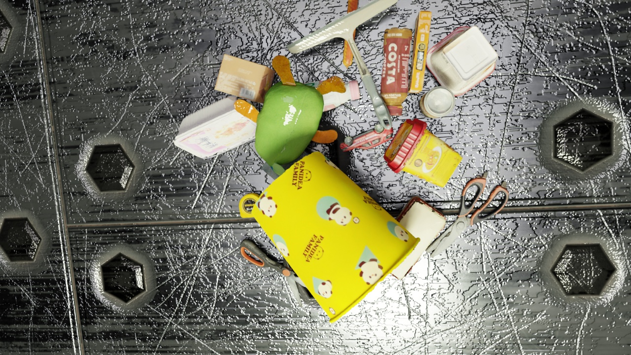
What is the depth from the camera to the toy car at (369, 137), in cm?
96.7
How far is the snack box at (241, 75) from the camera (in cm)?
96.9
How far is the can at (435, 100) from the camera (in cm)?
90.7
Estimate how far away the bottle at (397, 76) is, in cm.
94.0
